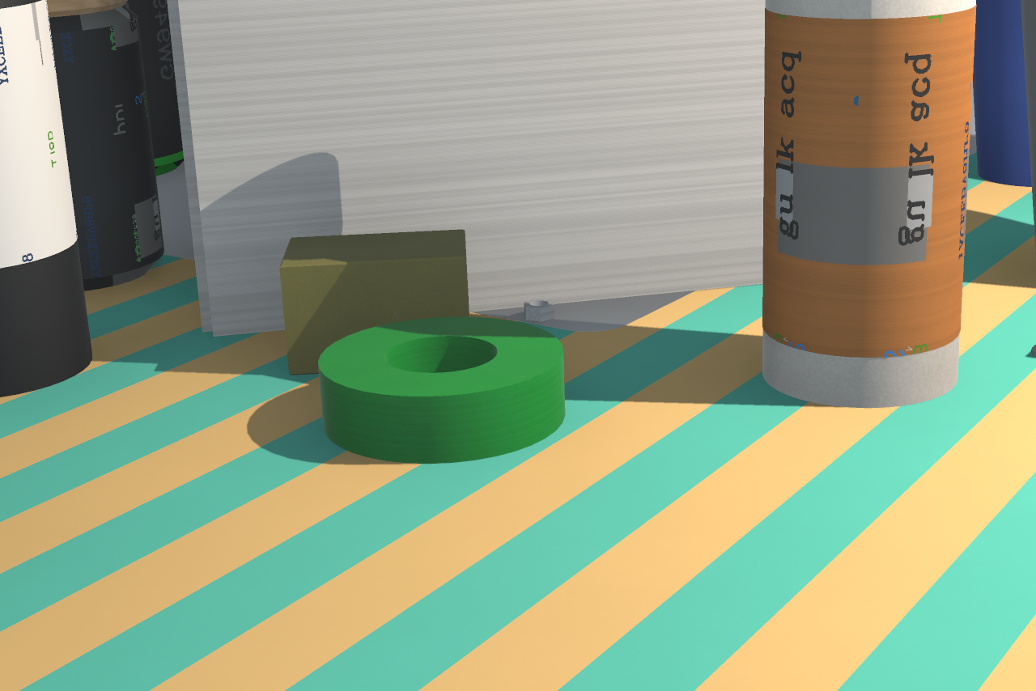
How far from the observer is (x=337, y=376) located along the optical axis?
444mm

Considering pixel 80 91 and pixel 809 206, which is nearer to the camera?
pixel 809 206

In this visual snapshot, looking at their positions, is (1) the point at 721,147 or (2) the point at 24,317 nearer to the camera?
(2) the point at 24,317

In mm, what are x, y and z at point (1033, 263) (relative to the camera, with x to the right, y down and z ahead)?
(186, -30, 588)

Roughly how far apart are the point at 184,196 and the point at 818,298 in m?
0.38

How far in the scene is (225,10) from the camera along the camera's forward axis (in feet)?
1.68

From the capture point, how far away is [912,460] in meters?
0.42

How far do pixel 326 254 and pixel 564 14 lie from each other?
0.11 meters

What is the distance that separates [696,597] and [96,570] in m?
0.14

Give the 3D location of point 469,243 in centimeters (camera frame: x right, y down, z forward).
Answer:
(-1.6, -3.4, 55.1)

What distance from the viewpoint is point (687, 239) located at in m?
0.57

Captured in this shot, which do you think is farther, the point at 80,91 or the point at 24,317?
the point at 80,91

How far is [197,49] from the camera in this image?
0.51m

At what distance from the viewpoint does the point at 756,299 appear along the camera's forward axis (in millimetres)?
559

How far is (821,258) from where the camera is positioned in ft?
1.47

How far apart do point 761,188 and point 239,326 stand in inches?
7.29

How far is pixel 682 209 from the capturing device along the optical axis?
562 millimetres

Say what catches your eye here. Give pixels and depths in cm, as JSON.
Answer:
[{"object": "nut", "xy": [539, 310], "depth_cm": 54.2}]
